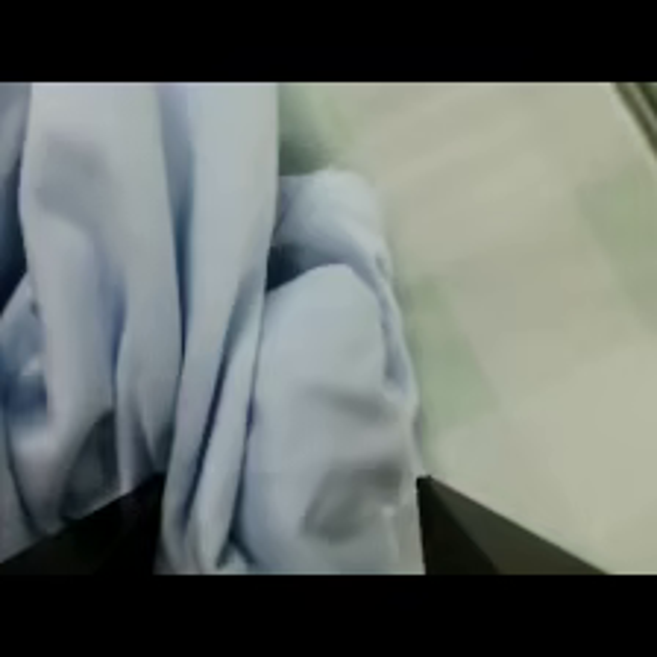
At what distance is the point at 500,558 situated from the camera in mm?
142

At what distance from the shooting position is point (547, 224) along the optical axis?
199 mm

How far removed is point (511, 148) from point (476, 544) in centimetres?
11.7

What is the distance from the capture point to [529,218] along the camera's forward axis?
0.200m

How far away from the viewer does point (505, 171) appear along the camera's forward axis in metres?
0.200

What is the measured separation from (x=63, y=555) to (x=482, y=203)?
151 mm

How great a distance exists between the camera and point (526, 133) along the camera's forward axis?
0.198 m

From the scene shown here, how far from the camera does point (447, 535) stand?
169mm

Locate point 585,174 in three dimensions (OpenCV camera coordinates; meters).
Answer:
(0.087, -0.055, 0.195)

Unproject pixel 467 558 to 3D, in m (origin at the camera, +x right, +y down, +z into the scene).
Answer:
(0.043, 0.045, 0.158)

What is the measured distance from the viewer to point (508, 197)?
0.201 metres

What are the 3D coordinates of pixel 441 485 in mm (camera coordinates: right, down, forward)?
(44, 34, 187)

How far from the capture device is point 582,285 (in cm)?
19.8

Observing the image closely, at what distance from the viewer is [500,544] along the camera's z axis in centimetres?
14.7
